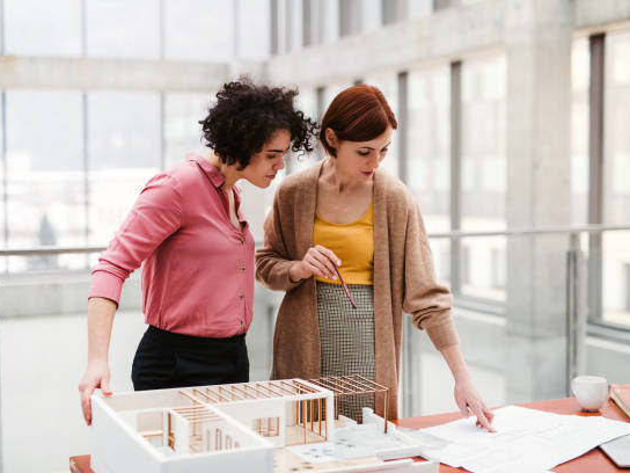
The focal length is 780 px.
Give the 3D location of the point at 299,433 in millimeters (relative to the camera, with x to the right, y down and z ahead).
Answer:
(-27, 343, 1362)

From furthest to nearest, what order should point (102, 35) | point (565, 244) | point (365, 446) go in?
point (102, 35) → point (565, 244) → point (365, 446)

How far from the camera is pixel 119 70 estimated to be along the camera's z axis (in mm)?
10320

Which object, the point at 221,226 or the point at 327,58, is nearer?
the point at 221,226

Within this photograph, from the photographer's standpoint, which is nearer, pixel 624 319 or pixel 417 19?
pixel 624 319

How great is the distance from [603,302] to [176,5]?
895 centimetres

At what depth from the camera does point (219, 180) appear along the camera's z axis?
1585 mm

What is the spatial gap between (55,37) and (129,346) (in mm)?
9293

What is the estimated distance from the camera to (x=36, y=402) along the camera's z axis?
2.66 m

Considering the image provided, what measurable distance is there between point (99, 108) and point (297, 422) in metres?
10.2

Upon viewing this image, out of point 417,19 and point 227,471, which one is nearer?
point 227,471

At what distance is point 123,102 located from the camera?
36.3 feet

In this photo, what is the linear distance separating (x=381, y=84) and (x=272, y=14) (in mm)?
3391

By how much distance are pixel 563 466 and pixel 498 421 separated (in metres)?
0.27

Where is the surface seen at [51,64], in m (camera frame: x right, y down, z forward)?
(-3.39, -2.21, 10.03)

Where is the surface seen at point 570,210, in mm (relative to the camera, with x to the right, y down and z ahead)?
(2012, -205, 6151)

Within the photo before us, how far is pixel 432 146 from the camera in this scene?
8.15 m

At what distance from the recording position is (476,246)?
4761mm

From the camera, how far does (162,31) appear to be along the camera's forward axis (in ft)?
37.5

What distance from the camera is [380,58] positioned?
8.23 m

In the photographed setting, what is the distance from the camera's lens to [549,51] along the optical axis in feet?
19.6

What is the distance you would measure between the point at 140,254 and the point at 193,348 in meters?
0.24

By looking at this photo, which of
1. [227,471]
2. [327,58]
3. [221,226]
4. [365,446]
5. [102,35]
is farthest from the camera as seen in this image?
[102,35]
